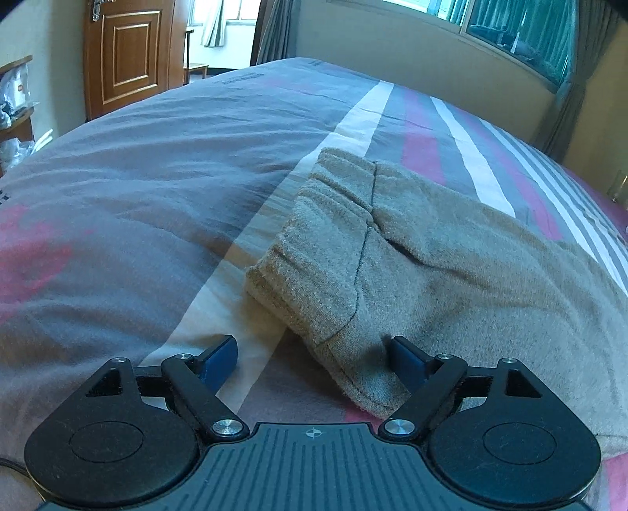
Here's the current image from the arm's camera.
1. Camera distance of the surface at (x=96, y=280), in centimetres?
13.4 centimetres.
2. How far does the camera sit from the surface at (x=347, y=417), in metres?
0.116 metres.
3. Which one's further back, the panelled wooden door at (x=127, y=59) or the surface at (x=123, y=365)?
The panelled wooden door at (x=127, y=59).
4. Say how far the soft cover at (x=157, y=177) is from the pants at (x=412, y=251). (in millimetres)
204 millimetres.
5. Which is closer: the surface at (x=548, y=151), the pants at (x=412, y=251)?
The pants at (x=412, y=251).
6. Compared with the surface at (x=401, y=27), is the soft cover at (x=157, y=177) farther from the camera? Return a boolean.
False
